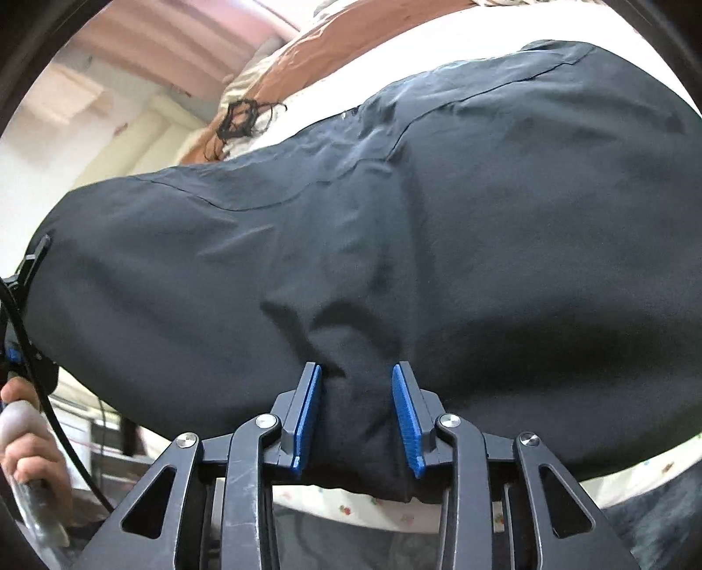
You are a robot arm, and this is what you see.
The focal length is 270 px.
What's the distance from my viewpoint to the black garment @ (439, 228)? 4.7in
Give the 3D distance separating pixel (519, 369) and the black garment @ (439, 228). 2.8in
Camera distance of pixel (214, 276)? 5.8in
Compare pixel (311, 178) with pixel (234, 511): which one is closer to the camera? Pixel (234, 511)
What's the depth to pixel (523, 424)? 3.1in
